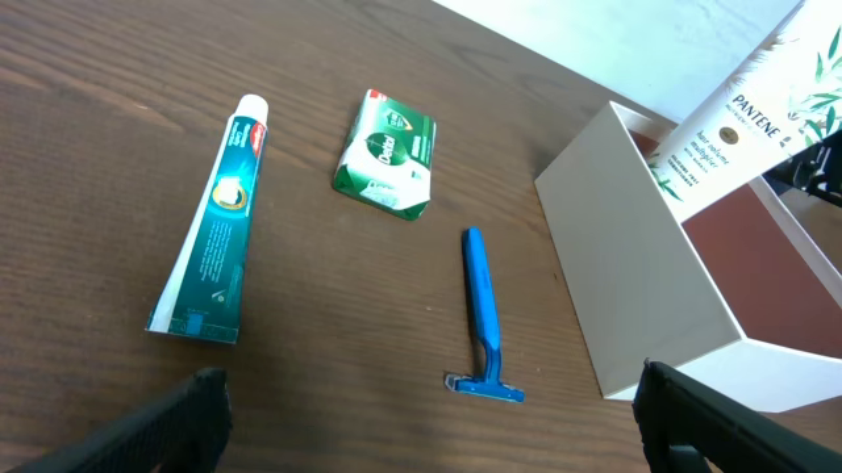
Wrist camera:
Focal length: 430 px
The green soap packet seen at (384, 168) appears at a camera distance of 25.5 centimeters.
Looking down the gripper's axis, the fingertips are behind the razor seen at (483, 386) by 9.1 centimeters.
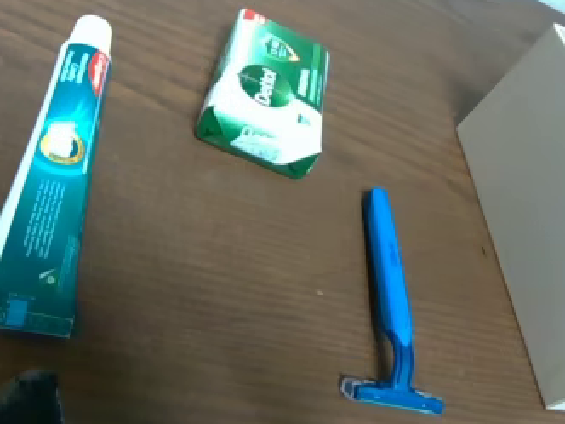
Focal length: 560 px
The green soap packet seen at (259, 121) appears at a camera distance of 25.3 centimeters.
Looking down the gripper's axis, the fingertips are behind the razor seen at (390, 394) by 9.1 centimeters.
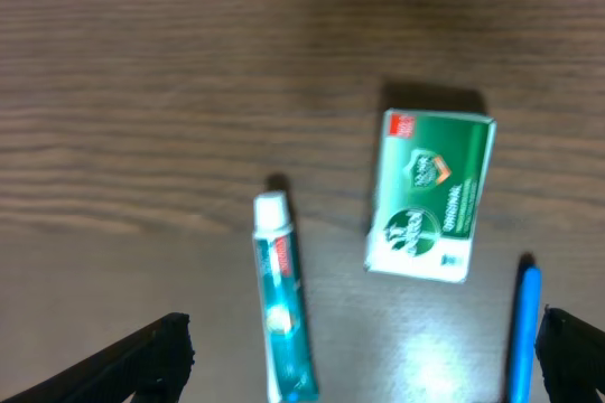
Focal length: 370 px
The green soap packet seen at (437, 143) appears at a camera distance of 18.2 centimeters.
